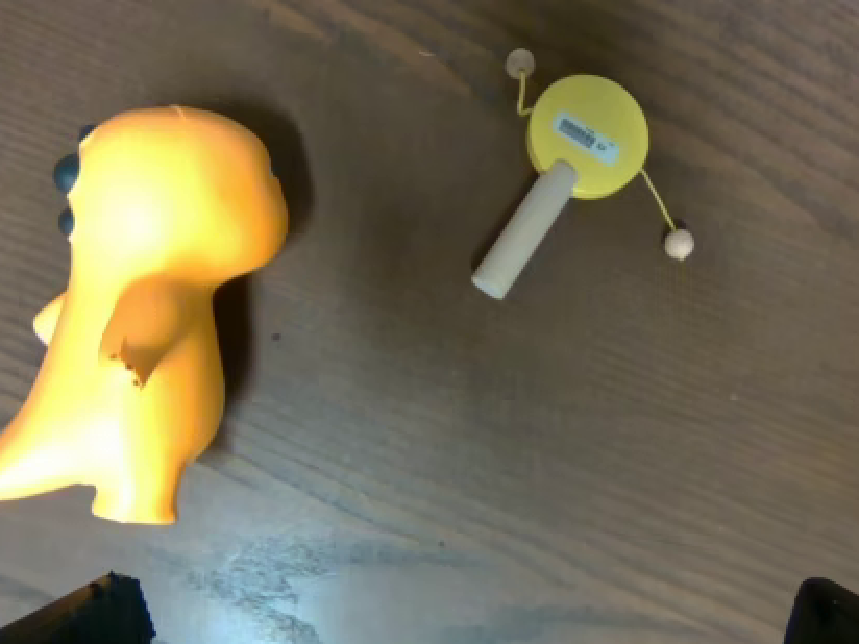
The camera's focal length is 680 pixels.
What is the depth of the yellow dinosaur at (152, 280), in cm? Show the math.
Real size ~ 13.1 cm
Opposite edges: (52, 489), (229, 120)
Apparent size = sqrt((229 - 52)**2 + (489 - 120)**2) = 409 px
Distance = focal length * real size / apparent size = 680 * 13.1 / 409 = 21.8 cm
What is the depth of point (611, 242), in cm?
28.4
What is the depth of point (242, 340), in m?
0.27
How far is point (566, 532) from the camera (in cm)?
28.2
